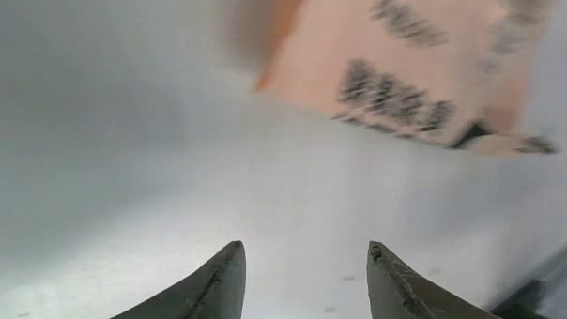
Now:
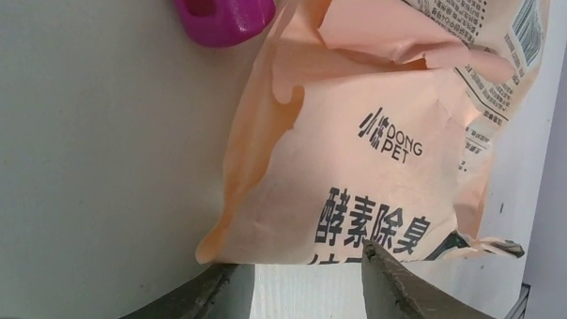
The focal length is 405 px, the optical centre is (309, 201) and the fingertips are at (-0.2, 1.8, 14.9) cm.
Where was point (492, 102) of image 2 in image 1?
[519, 3]
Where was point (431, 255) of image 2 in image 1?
[458, 142]
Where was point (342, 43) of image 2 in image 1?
out of view
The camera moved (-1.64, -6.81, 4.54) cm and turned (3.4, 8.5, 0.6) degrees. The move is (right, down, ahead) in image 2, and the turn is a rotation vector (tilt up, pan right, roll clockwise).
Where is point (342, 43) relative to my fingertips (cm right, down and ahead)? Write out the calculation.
Match in image 1: out of view, so can't triangulate
Depth: about 13.8 cm
Right of the camera = (x - centre x) * depth / focal length = (342 - 309) * 13.8 / 405 = 1.1 cm
Down from the camera = (y - centre y) * depth / focal length = (43 - 201) * 13.8 / 405 = -5.4 cm
Offset = (right, down, depth) - fingertips = (1.1, -5.4, 13.8) - (-0.2, 1.8, 14.9) = (1.3, -7.2, -1.1) cm
Between the fingers? no
